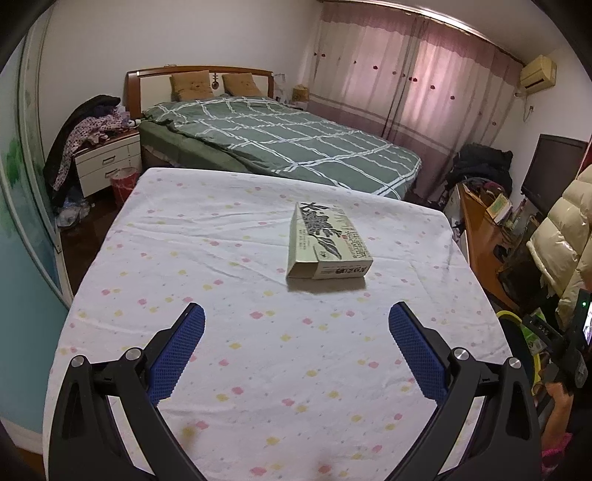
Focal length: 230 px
Find a bed. Give the pixel, then the depth in feet.
Answer:
(259, 352), 0.6 ft
I'm trying to tell which is farther from the camera, the spot at pixel (119, 243) or the spot at pixel (263, 142).
Answer:
the spot at pixel (263, 142)
In this picture, how far from the camera is the spot at pixel (434, 155)?
Answer:
about 7.5 ft
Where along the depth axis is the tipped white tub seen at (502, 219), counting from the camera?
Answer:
The camera can't see the tipped white tub from here.
